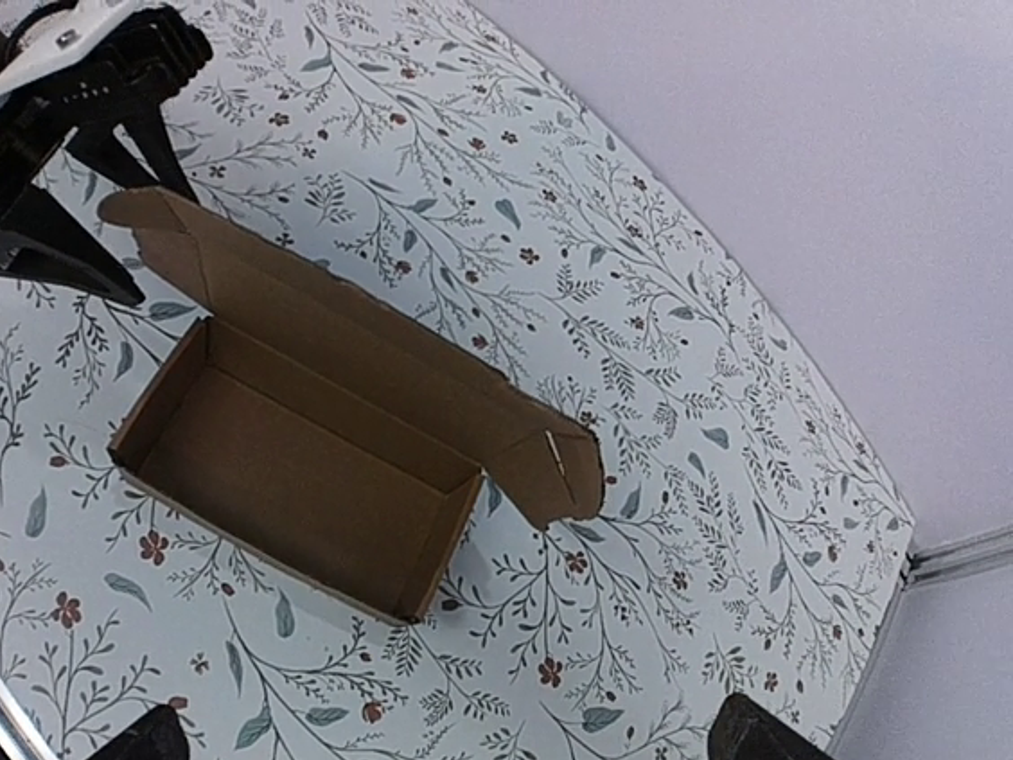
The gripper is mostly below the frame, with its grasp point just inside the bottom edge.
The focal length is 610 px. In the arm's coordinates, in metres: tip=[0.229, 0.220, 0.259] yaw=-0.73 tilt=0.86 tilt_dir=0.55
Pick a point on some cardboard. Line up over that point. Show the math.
Cardboard: at (313, 423)
Spot straight below the gripper: (301, 685)
Offset right in the image ≈ 0.000 m
Offset up in the image ≈ 0.154 m
Image right, in the arm's axes = (cos(yaw), sin(yaw)) = (cos(-0.73), sin(-0.73)) = (0.745, -0.667)
Image up, in the arm's axes = (-sin(yaw), cos(yaw)) = (0.667, 0.745)
Move = offset right × image right + offset up × image up = 0.000 × (0.745, -0.667) + 0.154 × (0.667, 0.745) = (0.103, 0.115) m
New position = tip + move = (0.229, 0.220) + (0.103, 0.115) = (0.332, 0.335) m
Distance to move = √(0.103² + 0.115²) = 0.154 m
Lined up before the move (within 0.02 m)? 0.154 ≥ 0.02, so no
